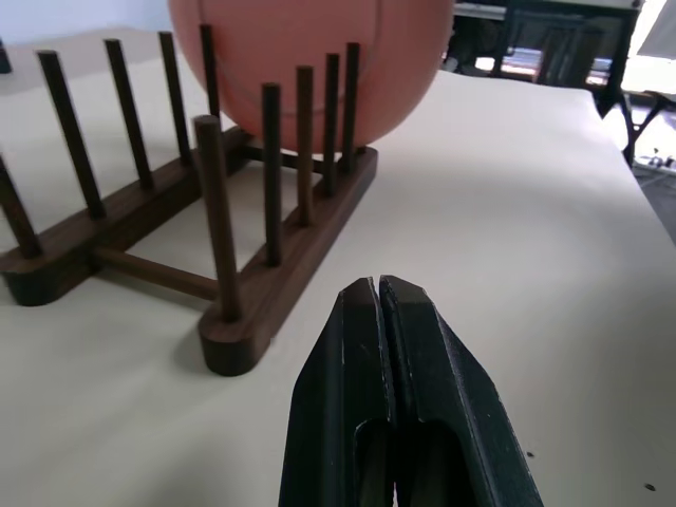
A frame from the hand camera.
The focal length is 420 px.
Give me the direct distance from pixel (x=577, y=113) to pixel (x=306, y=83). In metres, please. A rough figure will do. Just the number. 0.43
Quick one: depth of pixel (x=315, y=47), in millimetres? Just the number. 251
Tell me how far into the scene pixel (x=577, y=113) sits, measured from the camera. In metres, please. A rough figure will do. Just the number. 0.48
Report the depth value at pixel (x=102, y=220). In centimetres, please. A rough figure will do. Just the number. 21
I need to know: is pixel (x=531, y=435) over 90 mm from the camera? yes
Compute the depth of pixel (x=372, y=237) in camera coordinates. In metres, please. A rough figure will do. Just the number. 0.25
